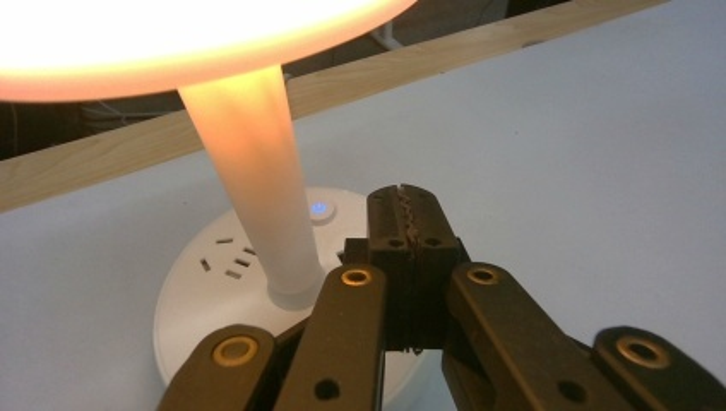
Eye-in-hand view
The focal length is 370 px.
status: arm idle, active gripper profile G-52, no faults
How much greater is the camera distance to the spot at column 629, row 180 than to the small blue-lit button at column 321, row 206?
Roughly 5.0 centimetres.
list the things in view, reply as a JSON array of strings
["lamp", "power sockets", "button", "tabletop", "wooden edge", "gripper"]
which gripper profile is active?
G-52
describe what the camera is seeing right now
A lit lamp with a white round base and power sockets stands on a pale tabletop with a wooden edge, with a dark gripper in the foreground.
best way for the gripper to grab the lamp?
Grip the stem gently, keep it upright
